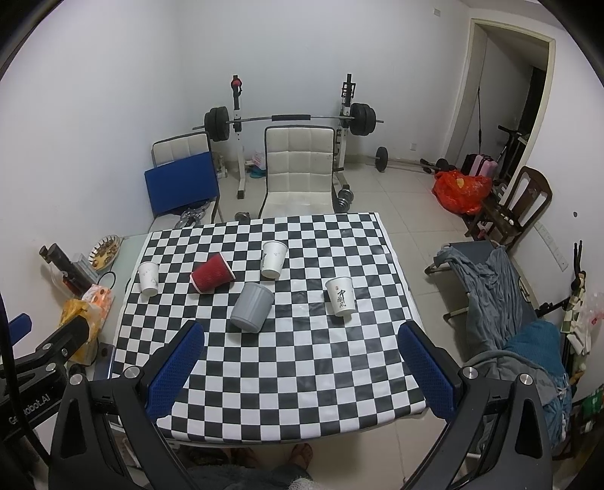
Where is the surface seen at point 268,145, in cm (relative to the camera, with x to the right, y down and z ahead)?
(-18.6, -66.8, 128.3)

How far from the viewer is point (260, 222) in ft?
2.825

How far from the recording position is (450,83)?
1760mm

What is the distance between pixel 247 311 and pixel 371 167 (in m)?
2.649

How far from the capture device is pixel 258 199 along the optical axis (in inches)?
85.35

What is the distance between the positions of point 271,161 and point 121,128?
959 mm

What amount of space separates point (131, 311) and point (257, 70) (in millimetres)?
2243

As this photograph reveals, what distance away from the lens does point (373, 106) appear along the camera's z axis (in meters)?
2.085

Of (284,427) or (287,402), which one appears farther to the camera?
(287,402)

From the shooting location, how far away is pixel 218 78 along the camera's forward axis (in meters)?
1.663

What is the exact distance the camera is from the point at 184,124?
1.755m

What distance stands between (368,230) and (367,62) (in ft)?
6.855

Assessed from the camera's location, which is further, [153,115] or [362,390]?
[153,115]

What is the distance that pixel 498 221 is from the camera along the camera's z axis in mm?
1435

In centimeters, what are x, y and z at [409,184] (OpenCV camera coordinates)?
(129.4, -84.9, 245.3)

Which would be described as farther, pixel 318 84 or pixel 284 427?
pixel 318 84

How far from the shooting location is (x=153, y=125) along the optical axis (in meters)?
1.206

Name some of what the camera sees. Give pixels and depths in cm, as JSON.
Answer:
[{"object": "red ribbed paper cup", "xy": [211, 273], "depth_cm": 62.6}, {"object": "checkered table", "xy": [302, 377], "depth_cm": 51.9}, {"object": "grey mug", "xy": [252, 307], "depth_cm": 55.5}]
